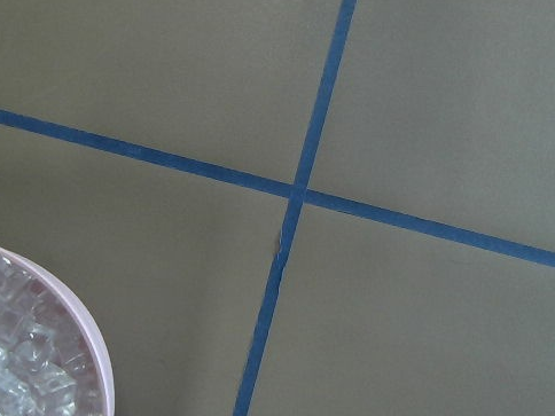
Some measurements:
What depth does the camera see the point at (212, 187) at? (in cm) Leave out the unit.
37.9
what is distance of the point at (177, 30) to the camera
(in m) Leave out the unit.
0.384
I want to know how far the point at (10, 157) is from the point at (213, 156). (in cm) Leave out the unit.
14.6
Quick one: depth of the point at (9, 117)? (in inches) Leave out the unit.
14.9
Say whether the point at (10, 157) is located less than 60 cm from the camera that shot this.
Yes.
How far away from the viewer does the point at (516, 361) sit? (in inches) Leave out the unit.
14.9
